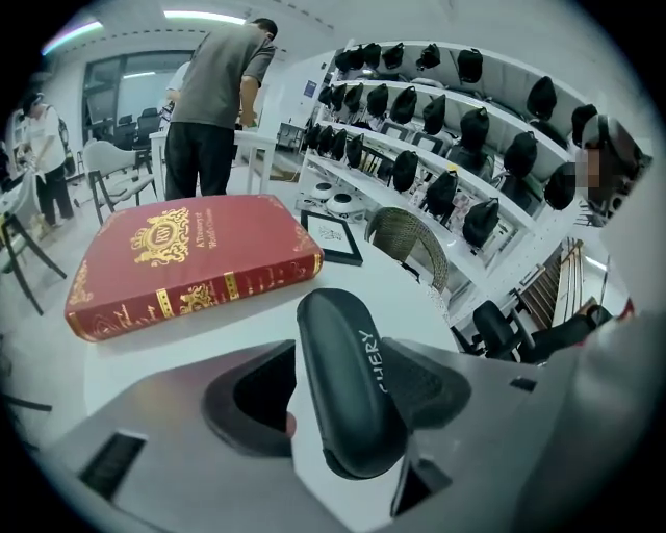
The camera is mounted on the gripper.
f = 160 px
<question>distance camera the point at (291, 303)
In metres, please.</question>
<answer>About 0.177 m</answer>
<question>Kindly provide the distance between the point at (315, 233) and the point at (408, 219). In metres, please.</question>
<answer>About 0.665 m</answer>
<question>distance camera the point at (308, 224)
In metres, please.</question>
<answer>About 0.306 m</answer>
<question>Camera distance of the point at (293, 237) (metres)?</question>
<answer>About 0.190 m</answer>
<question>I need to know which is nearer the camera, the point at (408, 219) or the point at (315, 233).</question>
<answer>The point at (315, 233)</answer>
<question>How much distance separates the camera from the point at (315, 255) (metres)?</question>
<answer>About 0.183 m</answer>
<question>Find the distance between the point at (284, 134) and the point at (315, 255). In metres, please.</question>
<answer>About 4.846 m</answer>
